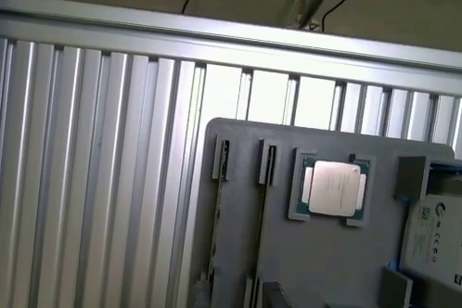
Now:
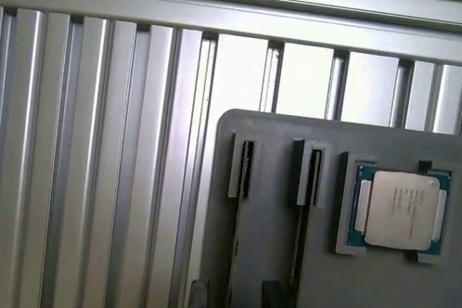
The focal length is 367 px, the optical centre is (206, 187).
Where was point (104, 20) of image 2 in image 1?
[125, 55]
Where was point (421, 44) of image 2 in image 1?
[351, 70]
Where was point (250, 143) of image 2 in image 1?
[227, 141]
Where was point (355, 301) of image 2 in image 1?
[304, 253]
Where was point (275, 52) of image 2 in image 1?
[248, 76]
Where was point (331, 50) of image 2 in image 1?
[287, 75]
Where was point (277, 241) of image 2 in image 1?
[248, 211]
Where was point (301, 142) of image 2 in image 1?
[262, 141]
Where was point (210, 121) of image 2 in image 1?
[200, 126]
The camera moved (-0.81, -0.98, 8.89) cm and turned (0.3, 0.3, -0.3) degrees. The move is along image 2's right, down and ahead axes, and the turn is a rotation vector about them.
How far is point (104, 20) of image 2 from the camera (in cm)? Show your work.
In image 1: (125, 55)
Lens distortion: small
With the camera's turn undone = (125, 55) rotated by (-0.3, -0.3, 0.3) degrees = (124, 57)
Shift in y = 57 - 20 = 37 px
Pixels from centre = 57 - 187 = -130 px
Depth = (focal length × move down - pixels from centre × move ahead) / shift = (367 × (-0.98) - (-130) × 8.89) / 37 = (-359.66 - (-1155.7)) / 37 = 796.04 / 37 = 21.5 cm
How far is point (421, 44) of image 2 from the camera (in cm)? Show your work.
In image 1: (351, 70)
Lens distortion: small
With the camera's turn undone = (351, 70) rotated by (-0.3, -0.3, 0.3) degrees = (349, 73)
Shift in x = 349 - 421 = -72 px
Pixels from centre = 349 - 206 = 143 px
Depth = (focal length × move right - pixels from centre × move ahead) / shift = (367 × (-0.81) - 143 × 8.89) / (-72) = (-297.27 - 1271.27) / (-72) = -1568.54 / (-72) = 21.8 cm
